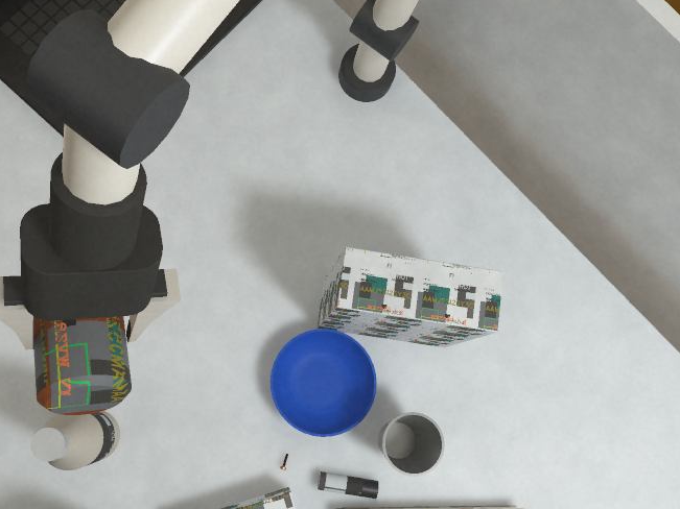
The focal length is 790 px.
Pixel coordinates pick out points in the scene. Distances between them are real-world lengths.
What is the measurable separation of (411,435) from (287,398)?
15.7 centimetres

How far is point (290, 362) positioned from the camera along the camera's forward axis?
0.96 m

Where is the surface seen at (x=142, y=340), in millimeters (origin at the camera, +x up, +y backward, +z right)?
(-105, -950, -240)

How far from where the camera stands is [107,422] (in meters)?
0.86

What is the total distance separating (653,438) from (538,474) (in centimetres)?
15.4

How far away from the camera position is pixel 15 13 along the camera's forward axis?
1.00 meters

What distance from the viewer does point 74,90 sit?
0.36 m

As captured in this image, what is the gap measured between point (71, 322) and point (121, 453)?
38.1cm

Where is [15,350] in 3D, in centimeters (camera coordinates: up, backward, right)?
(-11.6, -92.9, -39.0)

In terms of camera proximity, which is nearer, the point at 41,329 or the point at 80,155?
the point at 80,155

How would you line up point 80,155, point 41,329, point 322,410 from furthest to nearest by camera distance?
1. point 322,410
2. point 41,329
3. point 80,155

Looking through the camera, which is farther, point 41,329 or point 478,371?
point 478,371

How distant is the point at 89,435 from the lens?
2.538 ft

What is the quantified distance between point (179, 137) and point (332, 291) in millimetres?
317

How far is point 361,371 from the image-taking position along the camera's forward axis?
0.96 metres

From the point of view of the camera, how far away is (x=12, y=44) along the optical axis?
0.99 metres

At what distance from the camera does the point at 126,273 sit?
493 millimetres
